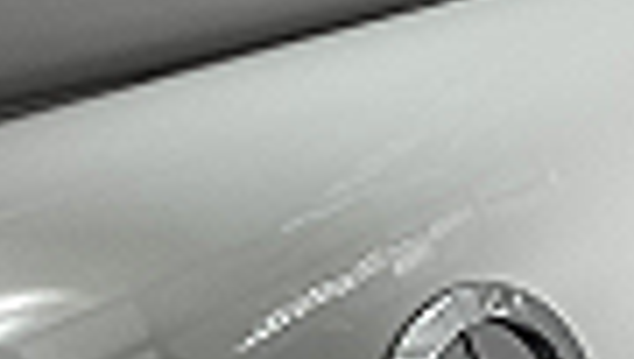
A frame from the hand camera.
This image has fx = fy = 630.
> Which is closer to where the photo was taken from, point <588, 102> or point <327, 200>?
[A] point <588, 102>
[B] point <327, 200>
B
> What depth would a depth sensor at the camera report for point <327, 158>?
[A] 59 millimetres
[B] 128 millimetres
B
> Does point <574, 278> fall at a range of less than 90 millimetres from the camera?
[A] Yes
[B] No
B
> Along the viewing direction, how far away is point <412, 214>?
[A] 233 millimetres
[B] 131 millimetres
B
> So how far away from us is point <609, 263> in this picture?
[A] 249 millimetres
[B] 152 millimetres
[C] 409 millimetres
B
> the depth at point <383, 102>?
[A] 134 millimetres
[B] 197 millimetres
A
> Work out how far point <588, 102> is from point <327, 158>.
[A] 42 millimetres
[B] 22 millimetres
[C] 11 millimetres
[D] 80 millimetres
D
